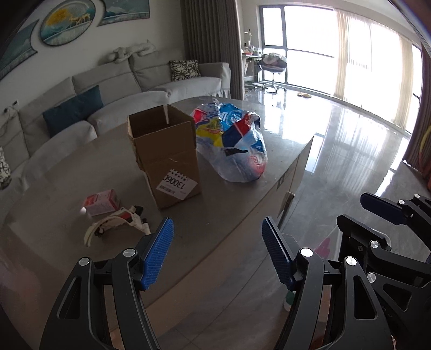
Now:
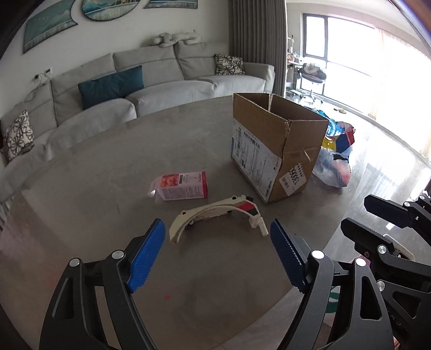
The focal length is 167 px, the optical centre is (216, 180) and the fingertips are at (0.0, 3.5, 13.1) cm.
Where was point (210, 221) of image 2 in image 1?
[116, 229]
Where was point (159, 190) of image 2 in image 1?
[86, 208]
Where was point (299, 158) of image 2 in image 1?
[168, 166]
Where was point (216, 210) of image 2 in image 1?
[114, 220]
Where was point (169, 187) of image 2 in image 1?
[89, 205]
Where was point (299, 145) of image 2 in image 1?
[159, 155]
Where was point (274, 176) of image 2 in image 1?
[149, 186]
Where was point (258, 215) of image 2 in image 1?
[135, 221]
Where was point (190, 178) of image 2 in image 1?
[102, 196]
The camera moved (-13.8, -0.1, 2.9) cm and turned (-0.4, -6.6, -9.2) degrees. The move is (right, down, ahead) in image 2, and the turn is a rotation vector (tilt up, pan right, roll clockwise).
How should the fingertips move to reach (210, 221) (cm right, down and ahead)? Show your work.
In image 1: (116, 229)
Lens distortion: too large to triangulate
Depth ≈ 21.6 cm
Right of the camera ≈ -0.7 cm
Down from the camera ≈ 5.5 cm
Offset = (right, down, depth) − fingertips = (-0.7, 5.5, 21.6) − (0.0, 3.5, 13.1) = (-0.7, 2.0, 8.5) cm
Between the fingers? no
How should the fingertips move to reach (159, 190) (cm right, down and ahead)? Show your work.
In image 1: (86, 208)
Lens distortion: too large to triangulate
Depth ≈ 23.3 cm
Right of the camera ≈ -8.3 cm
Down from the camera ≈ 1.5 cm
Offset = (right, down, depth) − fingertips = (-8.3, 1.5, 23.3) − (0.0, 3.5, 13.1) = (-8.3, -2.0, 10.2) cm
Between the fingers? no
